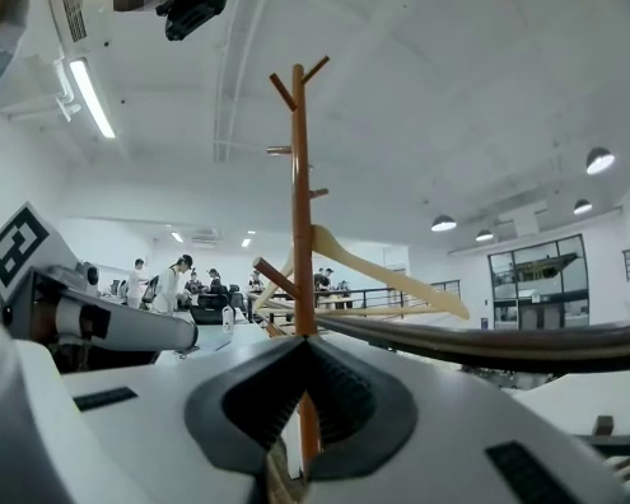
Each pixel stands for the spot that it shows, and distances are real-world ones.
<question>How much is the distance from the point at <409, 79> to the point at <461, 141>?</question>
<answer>about 1.65 m</answer>
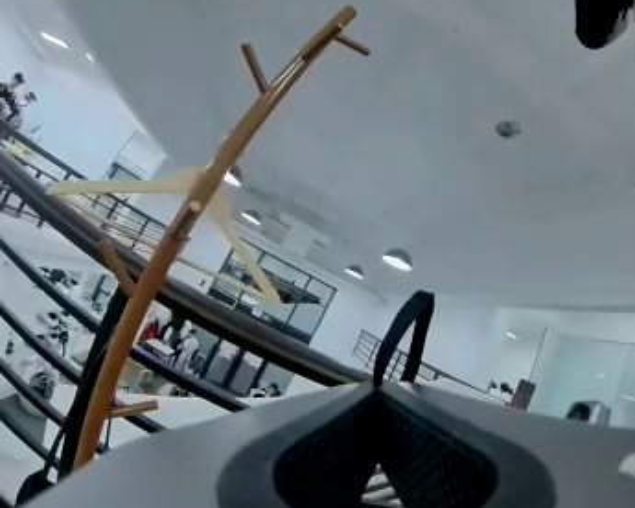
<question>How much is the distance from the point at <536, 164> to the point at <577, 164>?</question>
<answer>about 0.43 m</answer>
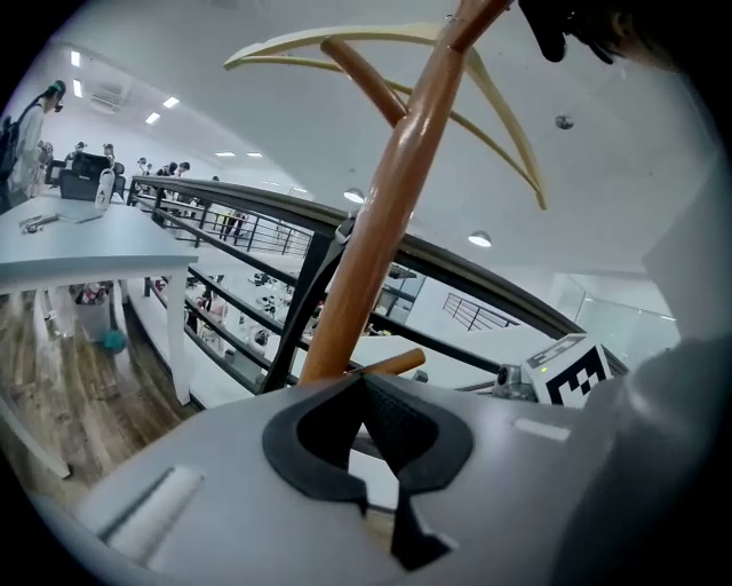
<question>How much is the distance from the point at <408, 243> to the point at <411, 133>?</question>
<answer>about 0.32 m</answer>
